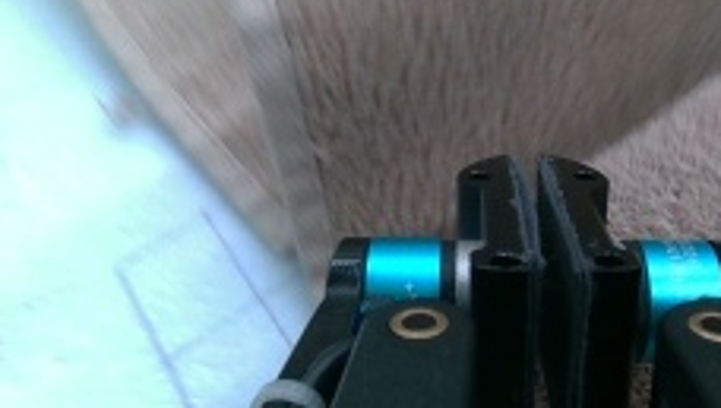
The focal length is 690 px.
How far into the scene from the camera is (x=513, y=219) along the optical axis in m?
0.087

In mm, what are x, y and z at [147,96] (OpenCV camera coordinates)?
(-49, -25, 168)

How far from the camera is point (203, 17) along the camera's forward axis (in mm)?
180

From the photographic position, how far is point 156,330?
0.136 metres

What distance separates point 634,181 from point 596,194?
0.039 metres

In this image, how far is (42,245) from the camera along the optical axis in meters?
0.150

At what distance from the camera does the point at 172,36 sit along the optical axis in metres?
0.178

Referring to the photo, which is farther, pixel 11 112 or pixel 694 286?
pixel 11 112

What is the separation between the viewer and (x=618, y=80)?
0.454 feet

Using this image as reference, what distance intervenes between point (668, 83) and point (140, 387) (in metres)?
0.124

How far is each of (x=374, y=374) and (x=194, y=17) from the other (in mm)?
139

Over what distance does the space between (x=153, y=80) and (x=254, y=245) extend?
55 millimetres

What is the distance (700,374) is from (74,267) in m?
0.122

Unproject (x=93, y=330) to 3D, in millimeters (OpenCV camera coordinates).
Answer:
(-50, 24, 138)

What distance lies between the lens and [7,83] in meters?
0.177

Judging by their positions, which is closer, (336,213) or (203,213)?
(336,213)

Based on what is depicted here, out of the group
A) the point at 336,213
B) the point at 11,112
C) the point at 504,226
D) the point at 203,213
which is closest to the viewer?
the point at 504,226

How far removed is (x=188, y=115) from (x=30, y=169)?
0.036m

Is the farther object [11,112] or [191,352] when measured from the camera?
[11,112]

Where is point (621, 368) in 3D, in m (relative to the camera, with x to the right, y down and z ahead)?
(0.030, 0.019, 0.077)

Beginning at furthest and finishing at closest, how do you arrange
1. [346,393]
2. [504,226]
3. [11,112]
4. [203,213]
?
[11,112], [203,213], [504,226], [346,393]

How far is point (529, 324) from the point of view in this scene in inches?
3.09

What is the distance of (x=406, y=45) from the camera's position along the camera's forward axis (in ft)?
0.390
